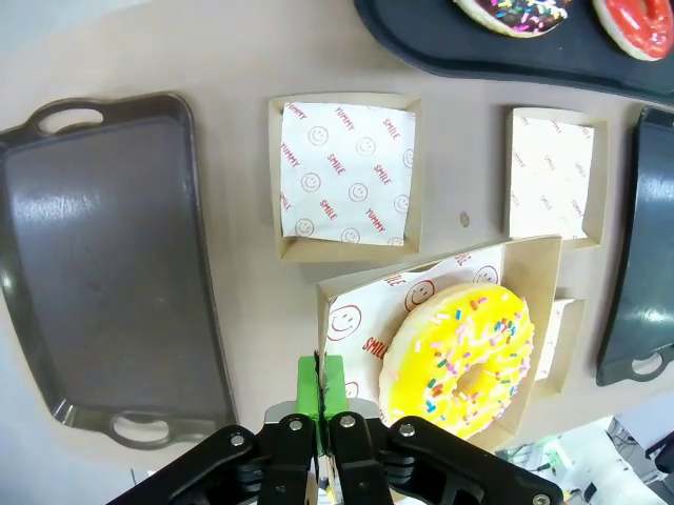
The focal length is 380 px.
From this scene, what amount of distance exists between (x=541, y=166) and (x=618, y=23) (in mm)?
215

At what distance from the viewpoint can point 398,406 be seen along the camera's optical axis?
0.555 feet

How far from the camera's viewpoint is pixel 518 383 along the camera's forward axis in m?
0.205

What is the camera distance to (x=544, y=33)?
1.008 feet

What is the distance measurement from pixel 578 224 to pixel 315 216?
304 mm

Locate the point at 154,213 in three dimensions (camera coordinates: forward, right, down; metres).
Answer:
(0.349, -0.174, -0.046)

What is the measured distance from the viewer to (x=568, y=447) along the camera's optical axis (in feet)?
2.128

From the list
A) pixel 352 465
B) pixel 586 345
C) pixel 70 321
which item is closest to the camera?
pixel 352 465

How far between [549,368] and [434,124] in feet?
1.174

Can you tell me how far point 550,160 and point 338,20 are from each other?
260 mm

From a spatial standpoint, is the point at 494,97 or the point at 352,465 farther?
the point at 494,97

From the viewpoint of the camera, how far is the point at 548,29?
29.5 centimetres

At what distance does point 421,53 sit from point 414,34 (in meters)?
0.020

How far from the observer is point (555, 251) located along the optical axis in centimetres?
17.1

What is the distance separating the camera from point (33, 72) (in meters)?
0.291

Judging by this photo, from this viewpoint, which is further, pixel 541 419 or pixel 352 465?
pixel 541 419

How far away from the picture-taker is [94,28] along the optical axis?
0.942 feet

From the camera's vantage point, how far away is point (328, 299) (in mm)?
142

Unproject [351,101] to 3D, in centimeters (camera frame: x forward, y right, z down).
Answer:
(33.2, 1.9, -14.6)

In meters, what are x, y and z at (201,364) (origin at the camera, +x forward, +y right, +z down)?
(0.404, -0.145, 0.118)

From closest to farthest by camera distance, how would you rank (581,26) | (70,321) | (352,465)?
(352,465), (581,26), (70,321)

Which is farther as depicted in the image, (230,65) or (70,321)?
(70,321)

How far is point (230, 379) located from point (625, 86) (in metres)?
0.593
